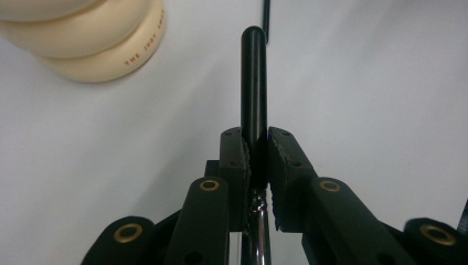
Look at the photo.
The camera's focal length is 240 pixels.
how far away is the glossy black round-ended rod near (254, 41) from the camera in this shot about 0.092 meters
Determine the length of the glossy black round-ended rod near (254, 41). about 0.061 meters
